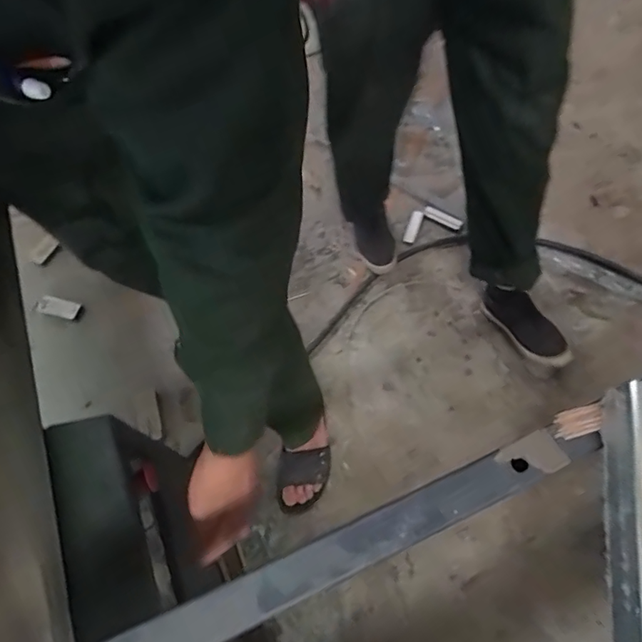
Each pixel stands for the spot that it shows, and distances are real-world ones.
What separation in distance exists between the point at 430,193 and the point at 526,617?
104.7 centimetres

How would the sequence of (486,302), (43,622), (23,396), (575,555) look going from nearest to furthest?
(43,622)
(23,396)
(575,555)
(486,302)

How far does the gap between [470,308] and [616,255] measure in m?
0.485

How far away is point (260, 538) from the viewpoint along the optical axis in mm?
1047

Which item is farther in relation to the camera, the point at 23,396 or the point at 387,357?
the point at 387,357

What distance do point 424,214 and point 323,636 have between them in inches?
40.84

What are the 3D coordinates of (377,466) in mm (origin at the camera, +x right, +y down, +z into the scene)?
(130, 326, 1119)

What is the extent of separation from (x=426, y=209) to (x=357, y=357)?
48.4 cm

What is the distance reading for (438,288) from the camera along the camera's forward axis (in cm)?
128.2

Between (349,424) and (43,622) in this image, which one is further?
(349,424)

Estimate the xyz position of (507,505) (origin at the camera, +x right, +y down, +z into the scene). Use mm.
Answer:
(413, 405, 1082)

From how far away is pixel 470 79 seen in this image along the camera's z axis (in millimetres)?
751

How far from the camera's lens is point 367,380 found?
3.950ft

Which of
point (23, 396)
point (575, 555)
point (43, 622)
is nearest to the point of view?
point (43, 622)

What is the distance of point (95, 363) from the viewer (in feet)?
4.140

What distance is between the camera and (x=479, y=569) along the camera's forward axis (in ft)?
3.294

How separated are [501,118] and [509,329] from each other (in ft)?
1.899

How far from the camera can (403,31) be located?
62.4cm

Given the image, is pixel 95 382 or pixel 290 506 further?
pixel 95 382

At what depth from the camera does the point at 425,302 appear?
128.7 cm

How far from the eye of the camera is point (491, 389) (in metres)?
1.182

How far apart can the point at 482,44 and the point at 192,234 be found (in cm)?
57.4

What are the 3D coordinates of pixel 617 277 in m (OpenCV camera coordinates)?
(0.790, -0.116, 1.267)
